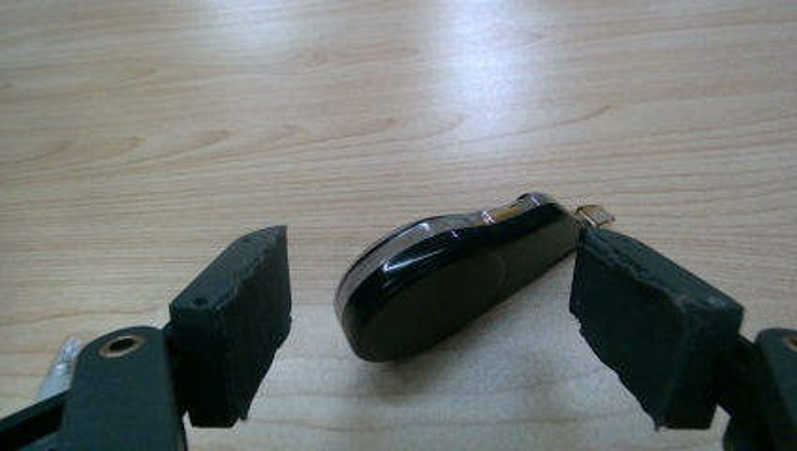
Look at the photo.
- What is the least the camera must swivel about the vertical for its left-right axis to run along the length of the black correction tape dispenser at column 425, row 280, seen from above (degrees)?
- 26 degrees
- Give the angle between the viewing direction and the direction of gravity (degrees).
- 35 degrees
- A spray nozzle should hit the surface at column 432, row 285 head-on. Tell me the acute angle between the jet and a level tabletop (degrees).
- 9 degrees
